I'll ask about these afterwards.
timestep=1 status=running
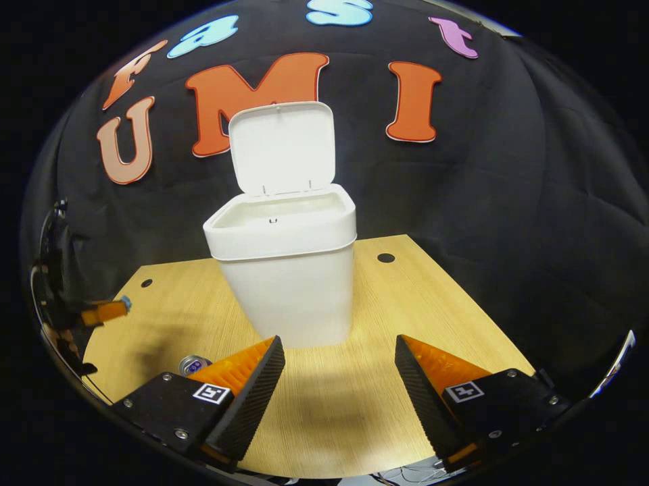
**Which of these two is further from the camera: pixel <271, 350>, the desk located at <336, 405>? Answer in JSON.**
{"result": "desk located at <336, 405>"}

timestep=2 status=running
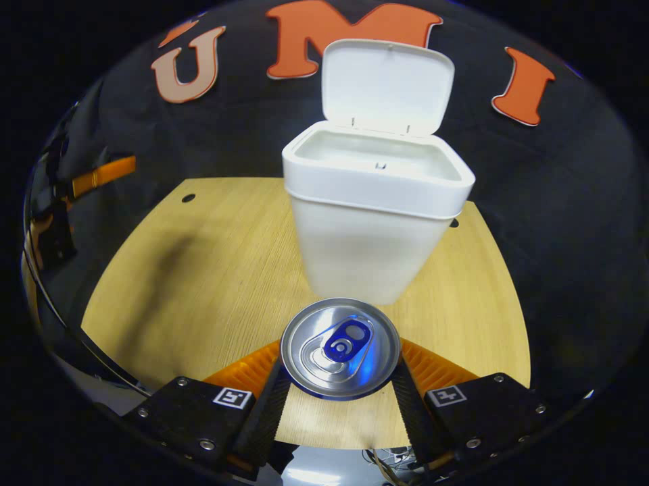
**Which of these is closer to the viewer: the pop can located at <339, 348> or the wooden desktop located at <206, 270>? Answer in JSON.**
{"result": "pop can"}

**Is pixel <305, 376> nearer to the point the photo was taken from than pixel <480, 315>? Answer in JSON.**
{"result": true}

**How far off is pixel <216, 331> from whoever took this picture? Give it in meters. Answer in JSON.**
{"result_m": 0.32}

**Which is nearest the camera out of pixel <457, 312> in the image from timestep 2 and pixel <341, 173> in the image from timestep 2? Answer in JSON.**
{"result": "pixel <341, 173> in the image from timestep 2"}

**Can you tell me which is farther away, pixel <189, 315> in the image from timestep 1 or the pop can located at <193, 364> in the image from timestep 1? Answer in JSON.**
{"result": "pixel <189, 315> in the image from timestep 1"}

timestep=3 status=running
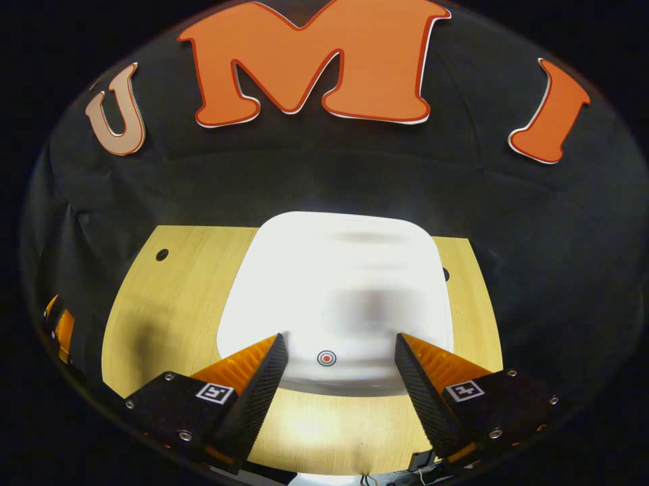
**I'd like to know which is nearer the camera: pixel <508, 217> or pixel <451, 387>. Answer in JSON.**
{"result": "pixel <451, 387>"}

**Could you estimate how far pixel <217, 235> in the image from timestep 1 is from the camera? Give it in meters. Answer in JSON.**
{"result_m": 0.23}

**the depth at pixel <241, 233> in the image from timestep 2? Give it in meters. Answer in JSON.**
{"result_m": 0.48}

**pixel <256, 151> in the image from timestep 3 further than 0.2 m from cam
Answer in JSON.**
{"result": true}

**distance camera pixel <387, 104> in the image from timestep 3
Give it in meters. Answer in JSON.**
{"result_m": 0.21}

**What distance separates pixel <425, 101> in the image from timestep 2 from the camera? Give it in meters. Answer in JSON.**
{"result_m": 0.22}

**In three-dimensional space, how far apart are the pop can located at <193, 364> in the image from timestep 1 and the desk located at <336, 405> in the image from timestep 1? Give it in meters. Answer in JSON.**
{"result_m": 0.22}

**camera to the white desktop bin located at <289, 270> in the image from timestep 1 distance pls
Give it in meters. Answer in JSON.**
{"result_m": 0.26}

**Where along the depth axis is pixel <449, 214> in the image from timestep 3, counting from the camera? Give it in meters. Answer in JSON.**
{"result_m": 0.43}

